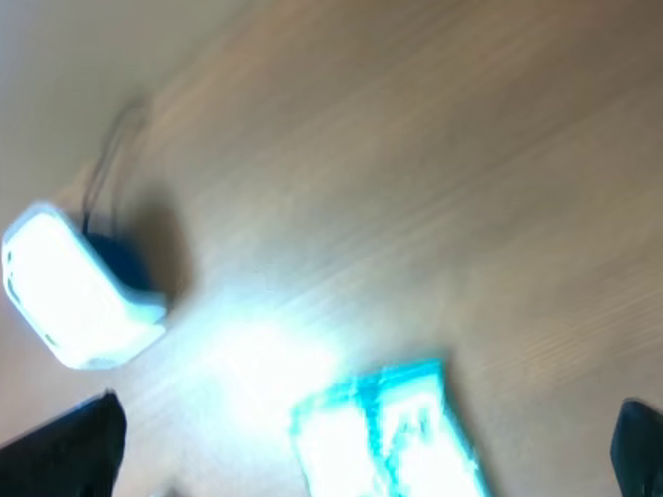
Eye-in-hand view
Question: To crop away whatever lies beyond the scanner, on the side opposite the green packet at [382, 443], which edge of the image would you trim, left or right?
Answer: Left

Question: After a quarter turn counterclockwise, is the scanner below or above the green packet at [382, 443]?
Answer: Below

